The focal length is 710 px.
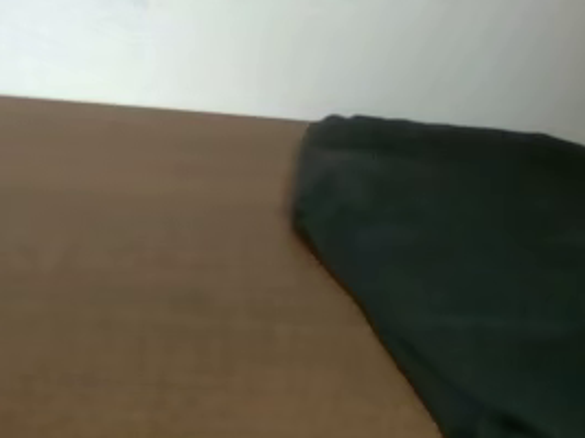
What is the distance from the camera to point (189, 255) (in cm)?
43.8

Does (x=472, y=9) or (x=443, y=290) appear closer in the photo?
(x=443, y=290)

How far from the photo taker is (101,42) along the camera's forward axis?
59.2 cm

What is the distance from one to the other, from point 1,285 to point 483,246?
298 millimetres

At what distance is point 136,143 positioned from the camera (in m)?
0.561

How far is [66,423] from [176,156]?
274 millimetres

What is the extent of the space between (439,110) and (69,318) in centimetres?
40.2

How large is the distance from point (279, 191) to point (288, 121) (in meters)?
0.133

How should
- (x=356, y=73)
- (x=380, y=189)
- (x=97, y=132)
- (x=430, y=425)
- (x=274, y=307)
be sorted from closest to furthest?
(x=430, y=425)
(x=274, y=307)
(x=380, y=189)
(x=97, y=132)
(x=356, y=73)

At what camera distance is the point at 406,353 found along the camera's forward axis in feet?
1.237

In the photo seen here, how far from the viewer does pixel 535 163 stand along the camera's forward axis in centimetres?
59.1

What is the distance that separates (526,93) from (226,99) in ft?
0.890

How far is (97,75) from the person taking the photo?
607 mm

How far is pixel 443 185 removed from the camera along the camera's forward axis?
1.782ft

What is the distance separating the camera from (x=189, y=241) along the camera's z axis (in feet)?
1.476

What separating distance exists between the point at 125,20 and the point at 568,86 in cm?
39.6

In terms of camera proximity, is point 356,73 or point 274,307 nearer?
point 274,307

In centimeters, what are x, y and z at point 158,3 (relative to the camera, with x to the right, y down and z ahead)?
(-11.1, -17.9, 57.9)

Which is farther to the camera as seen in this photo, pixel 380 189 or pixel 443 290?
pixel 380 189

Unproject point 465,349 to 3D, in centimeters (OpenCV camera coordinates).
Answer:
(9.0, 6.8, 37.7)

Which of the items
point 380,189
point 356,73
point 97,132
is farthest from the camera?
point 356,73

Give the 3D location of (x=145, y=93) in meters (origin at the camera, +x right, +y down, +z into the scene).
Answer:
(-0.130, -0.111, 0.619)

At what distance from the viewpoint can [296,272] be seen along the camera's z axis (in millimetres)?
434
